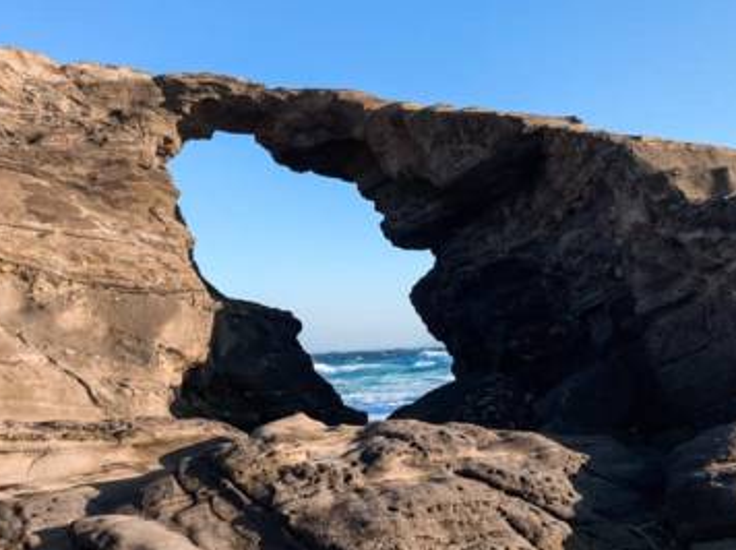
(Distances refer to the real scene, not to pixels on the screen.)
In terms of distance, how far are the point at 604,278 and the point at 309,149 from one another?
330 inches

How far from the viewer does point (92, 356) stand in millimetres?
12485

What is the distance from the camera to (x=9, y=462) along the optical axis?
10.2 metres

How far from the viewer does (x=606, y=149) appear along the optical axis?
53.5ft

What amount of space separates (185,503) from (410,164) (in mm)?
12427

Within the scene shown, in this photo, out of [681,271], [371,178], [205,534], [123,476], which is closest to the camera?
[205,534]

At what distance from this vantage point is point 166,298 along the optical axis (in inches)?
551

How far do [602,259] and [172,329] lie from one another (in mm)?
9030

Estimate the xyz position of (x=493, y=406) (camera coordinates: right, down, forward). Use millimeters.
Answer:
(3018, 3176, 18792)

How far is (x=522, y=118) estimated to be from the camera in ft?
58.5

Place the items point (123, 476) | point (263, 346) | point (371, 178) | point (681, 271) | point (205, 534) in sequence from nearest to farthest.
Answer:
point (205, 534) < point (123, 476) < point (681, 271) < point (263, 346) < point (371, 178)

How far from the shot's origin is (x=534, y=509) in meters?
9.36

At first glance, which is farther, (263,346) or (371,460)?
(263,346)

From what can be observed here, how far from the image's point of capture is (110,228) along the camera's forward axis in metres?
13.9

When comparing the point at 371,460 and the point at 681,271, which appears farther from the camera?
the point at 681,271

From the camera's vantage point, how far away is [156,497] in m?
9.00

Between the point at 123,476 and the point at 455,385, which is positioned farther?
the point at 455,385

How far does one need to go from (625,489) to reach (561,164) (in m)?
8.75

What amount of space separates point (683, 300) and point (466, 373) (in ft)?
28.2

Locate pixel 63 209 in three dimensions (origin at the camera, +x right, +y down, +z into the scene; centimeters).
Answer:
(-529, -113, 1342)

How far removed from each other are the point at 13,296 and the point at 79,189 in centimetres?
269

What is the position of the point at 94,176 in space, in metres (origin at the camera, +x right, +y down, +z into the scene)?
(-5.14, -1.84, 14.53)

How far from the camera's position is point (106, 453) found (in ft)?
35.8
